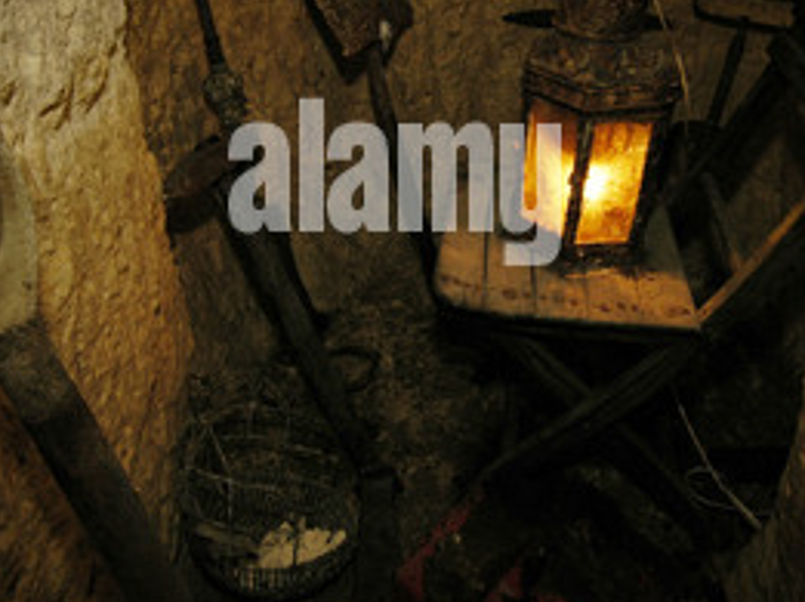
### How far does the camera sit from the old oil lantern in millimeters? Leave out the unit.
770

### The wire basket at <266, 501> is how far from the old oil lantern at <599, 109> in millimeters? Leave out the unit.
664

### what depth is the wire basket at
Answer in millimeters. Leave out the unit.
1039

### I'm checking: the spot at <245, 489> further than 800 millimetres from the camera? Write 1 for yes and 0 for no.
1

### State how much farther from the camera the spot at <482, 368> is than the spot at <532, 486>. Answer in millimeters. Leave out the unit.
330

